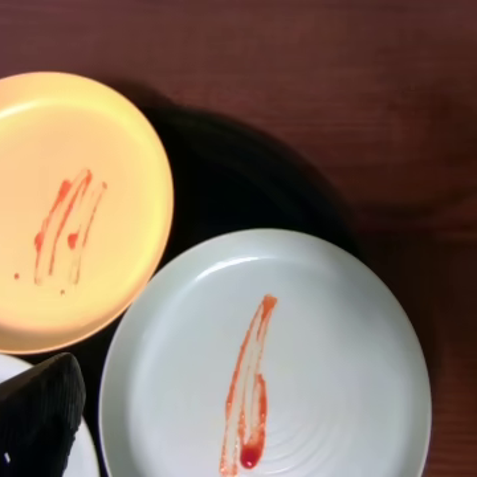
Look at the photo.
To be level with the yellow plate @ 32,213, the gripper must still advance 20.0 cm.
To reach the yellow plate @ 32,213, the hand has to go left.
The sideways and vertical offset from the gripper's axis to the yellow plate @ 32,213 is 17.8 cm to the left and 3.7 cm down.
